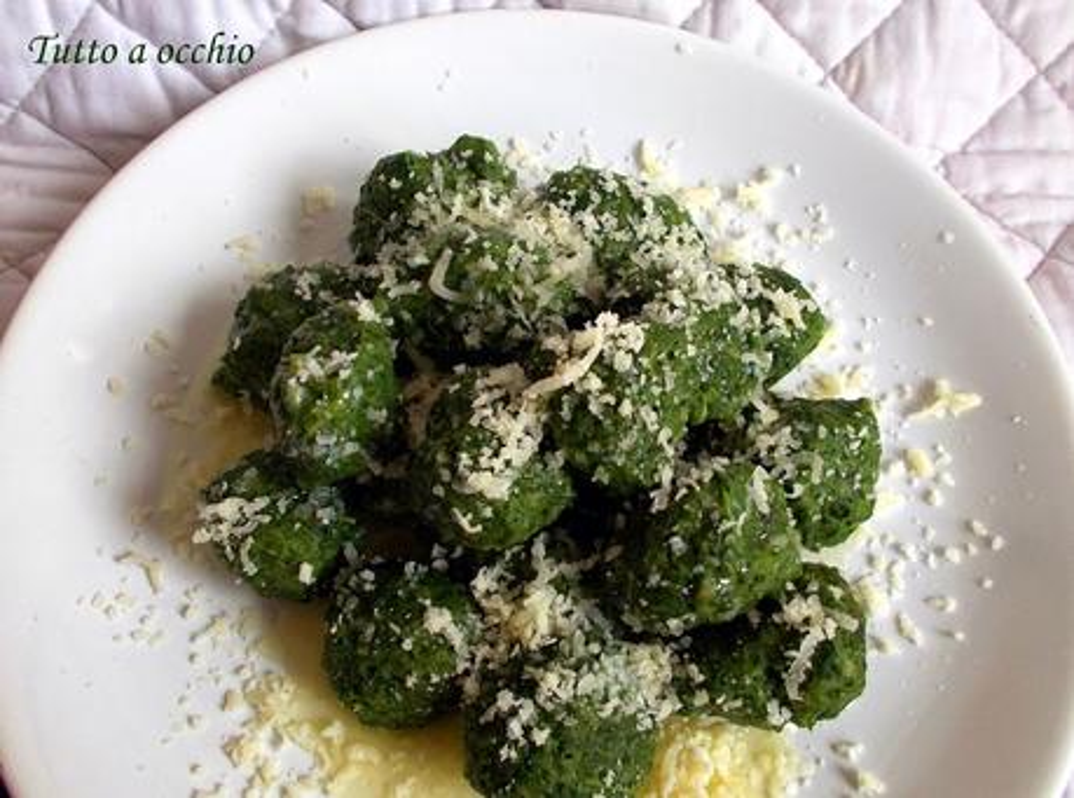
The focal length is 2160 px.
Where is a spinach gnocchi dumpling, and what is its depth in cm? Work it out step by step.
Position in the image: (782, 656)
Edge pixels: (684, 705), (864, 616)
Apparent span = √((864 − 684)² + (705 − 616)²) = 201 px
Real span ≈ 4.0 cm
Depth = focal length × real span / apparent span = 2160 × 4.0 / 201 = 43.0 cm
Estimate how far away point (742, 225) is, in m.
0.506
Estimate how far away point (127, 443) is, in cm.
46.3
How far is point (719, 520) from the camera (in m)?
0.417
